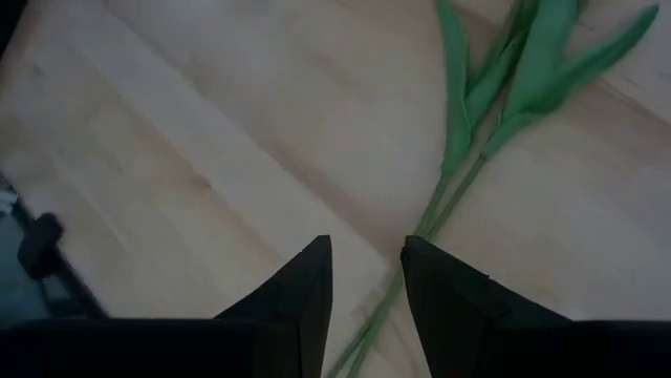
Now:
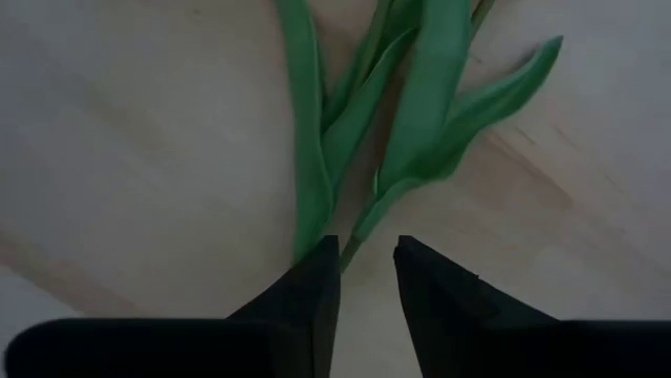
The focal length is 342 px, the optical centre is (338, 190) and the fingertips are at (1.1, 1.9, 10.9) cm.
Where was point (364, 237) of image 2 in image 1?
[490, 156]
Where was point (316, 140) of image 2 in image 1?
[460, 97]
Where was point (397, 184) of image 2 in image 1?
[514, 118]
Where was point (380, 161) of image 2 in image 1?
[503, 106]
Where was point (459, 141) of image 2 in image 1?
[565, 86]
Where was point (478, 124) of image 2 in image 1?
[584, 75]
